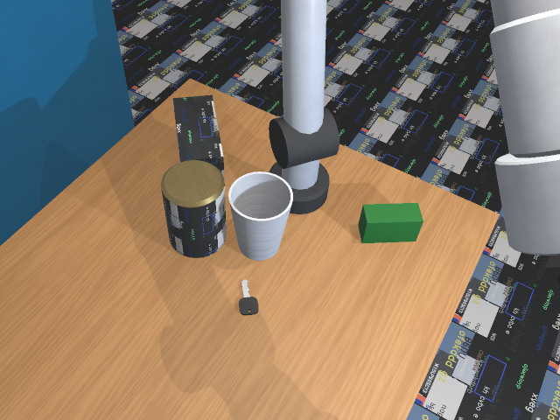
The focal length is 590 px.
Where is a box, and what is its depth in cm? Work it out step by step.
Position in the image: (198, 130)
Edges: (178, 139), (219, 134)
Size in the image = sqrt((219 - 178)^2 + (139 - 134)^2) = 41 px
True size ≈ 5.5 cm
Depth = focal length * true size / size in the image = 590 * 5.5 / 41 = 79.1 cm
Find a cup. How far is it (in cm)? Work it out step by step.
Position in the image: (260, 204)
Edges: (255, 171), (273, 255)
Size in the image = sqrt((273 - 255)^2 + (255 - 171)^2) = 86 px
True size ≈ 11.1 cm
Depth = focal length * true size / size in the image = 590 * 11.1 / 86 = 76.2 cm
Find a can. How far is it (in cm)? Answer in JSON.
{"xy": [194, 207], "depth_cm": 67.3}
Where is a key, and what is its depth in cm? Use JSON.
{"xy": [248, 301], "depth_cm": 71.6}
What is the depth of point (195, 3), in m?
2.203
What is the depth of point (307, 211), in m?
0.803
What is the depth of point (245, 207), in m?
0.752
